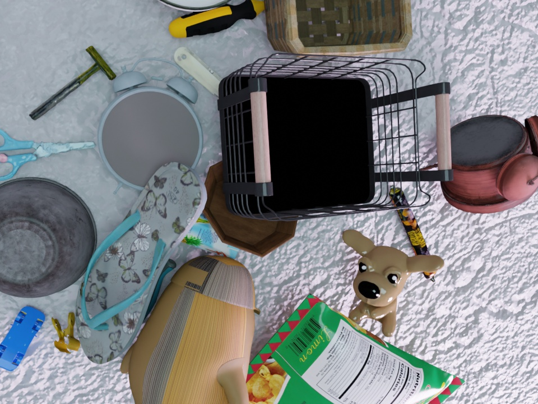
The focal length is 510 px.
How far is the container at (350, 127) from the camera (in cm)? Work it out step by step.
Opposite edges: (221, 136), (451, 137)
Actual size ≈ 25.6 cm
Apparent size = √((451 - 221)² + (137 - 136)²) = 230 px
Depth = focal length × actual size / apparent size = 510 × 25.6 / 230 = 56.8 cm
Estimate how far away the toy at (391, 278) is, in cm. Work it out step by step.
Opposite edges: (342, 233), (444, 265)
Actual size ≈ 13.8 cm
Apparent size = √((444 - 342)² + (265 - 233)²) = 107 px
Depth = focal length × actual size / apparent size = 510 × 13.8 / 107 = 65.8 cm
